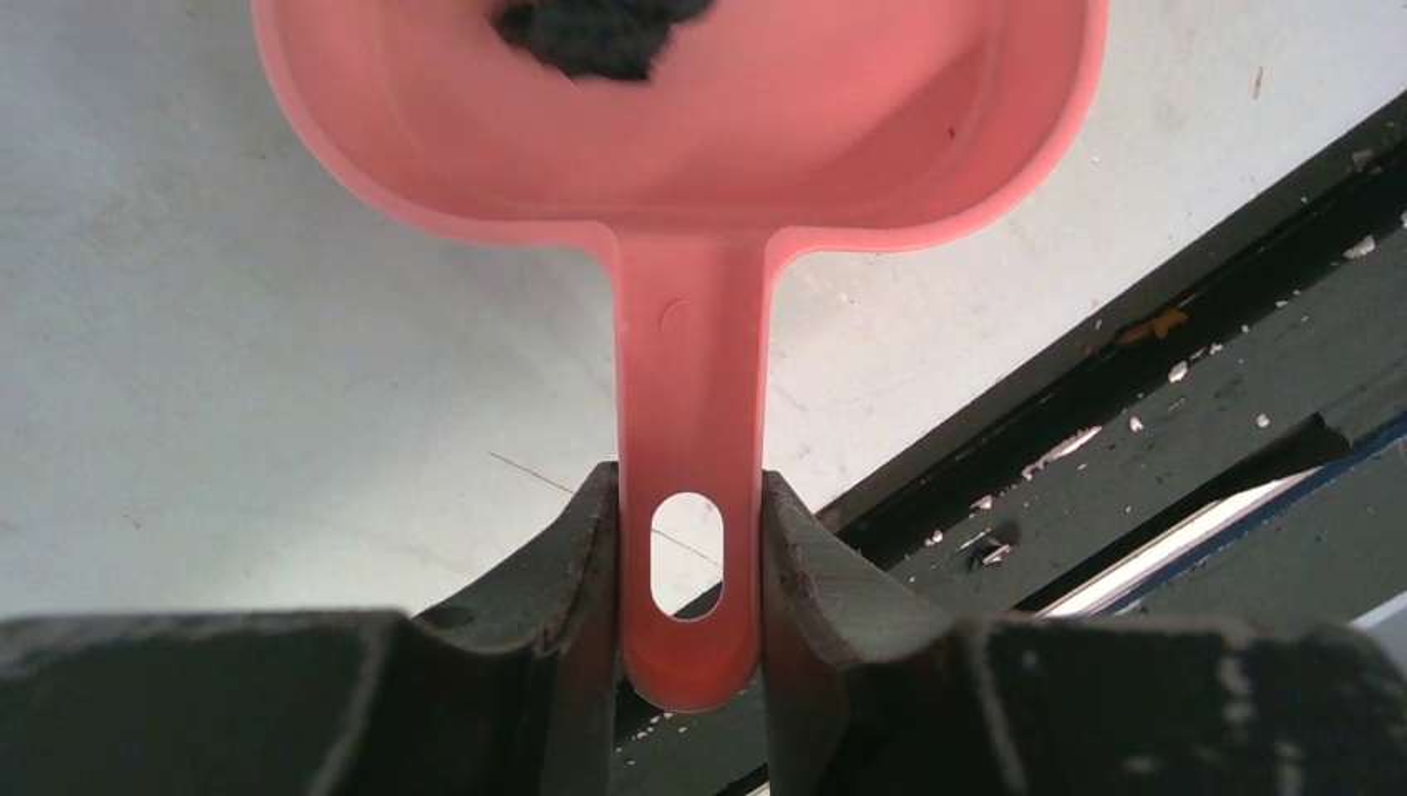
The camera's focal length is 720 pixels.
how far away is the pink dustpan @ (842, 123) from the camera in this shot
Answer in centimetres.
14.6 centimetres

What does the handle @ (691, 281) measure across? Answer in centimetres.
2.4 centimetres

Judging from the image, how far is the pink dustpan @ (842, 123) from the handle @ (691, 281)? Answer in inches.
2.2 inches

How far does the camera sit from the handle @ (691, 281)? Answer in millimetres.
115 millimetres

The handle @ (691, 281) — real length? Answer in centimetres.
7.9 centimetres

